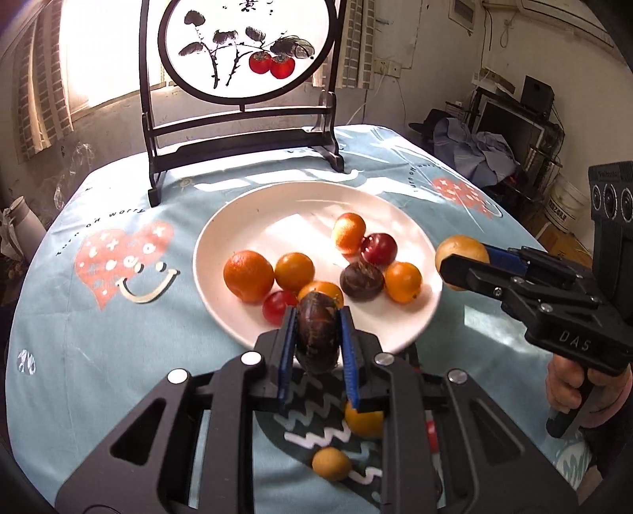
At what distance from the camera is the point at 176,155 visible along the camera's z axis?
35.5 centimetres

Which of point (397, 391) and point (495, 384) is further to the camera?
point (495, 384)

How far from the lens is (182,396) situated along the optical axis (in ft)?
0.180

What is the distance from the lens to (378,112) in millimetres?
1069

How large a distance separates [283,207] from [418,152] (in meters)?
0.415

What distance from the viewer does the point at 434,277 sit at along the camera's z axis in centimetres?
22.6

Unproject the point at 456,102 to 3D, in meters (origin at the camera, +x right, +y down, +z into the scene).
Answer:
(0.846, -0.897, 1.092)

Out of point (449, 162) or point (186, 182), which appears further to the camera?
point (449, 162)

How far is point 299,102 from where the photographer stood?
3.106 ft

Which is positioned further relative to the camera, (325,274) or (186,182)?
(186,182)

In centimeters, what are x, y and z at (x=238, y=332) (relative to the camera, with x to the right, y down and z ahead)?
(-5.7, 6.0, 16.5)

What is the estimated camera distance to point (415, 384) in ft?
0.205

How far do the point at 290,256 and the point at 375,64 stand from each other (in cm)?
119.2

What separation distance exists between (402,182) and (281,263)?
0.309 m

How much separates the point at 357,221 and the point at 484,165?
0.967m

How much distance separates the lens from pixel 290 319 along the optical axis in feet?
0.353

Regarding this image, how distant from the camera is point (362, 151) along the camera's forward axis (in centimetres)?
51.5

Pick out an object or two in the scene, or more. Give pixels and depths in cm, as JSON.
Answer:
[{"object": "round painted screen", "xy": [245, 51], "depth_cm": 28.7}, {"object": "white plate", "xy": [245, 221], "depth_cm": 28.9}, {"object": "dark brown-purple fruit", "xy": [316, 334], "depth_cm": 10.5}]
